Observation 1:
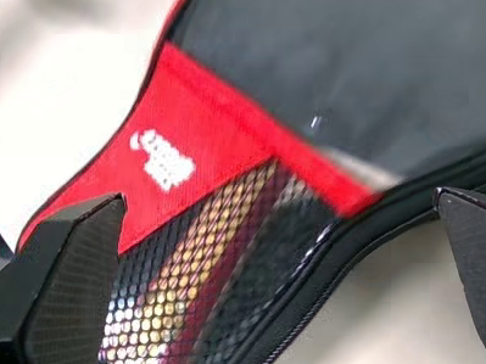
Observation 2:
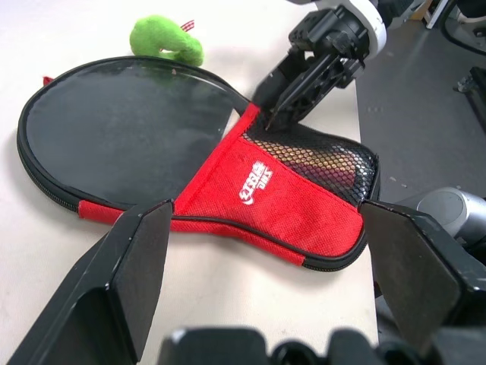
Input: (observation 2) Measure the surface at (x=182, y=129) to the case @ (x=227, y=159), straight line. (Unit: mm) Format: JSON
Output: {"value_mm": 48}
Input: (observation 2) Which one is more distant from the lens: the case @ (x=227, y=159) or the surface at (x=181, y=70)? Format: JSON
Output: {"value": "surface at (x=181, y=70)"}
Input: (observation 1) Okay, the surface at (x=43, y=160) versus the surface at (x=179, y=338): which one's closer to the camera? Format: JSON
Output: {"value": "surface at (x=179, y=338)"}
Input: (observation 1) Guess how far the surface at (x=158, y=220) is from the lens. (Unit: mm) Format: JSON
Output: {"value_mm": 190}
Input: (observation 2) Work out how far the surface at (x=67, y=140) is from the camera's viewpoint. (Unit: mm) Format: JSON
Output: {"value_mm": 214}
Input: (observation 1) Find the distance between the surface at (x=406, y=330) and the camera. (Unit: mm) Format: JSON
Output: {"value_mm": 167}
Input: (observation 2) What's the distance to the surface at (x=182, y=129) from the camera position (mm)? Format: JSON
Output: {"value_mm": 237}
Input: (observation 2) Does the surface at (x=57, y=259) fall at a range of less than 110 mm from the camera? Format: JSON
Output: {"value": false}
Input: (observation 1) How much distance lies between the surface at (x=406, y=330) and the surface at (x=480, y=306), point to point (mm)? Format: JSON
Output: {"value_mm": 82}
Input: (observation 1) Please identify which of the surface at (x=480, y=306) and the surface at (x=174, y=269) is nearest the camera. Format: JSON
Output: {"value": "surface at (x=480, y=306)"}
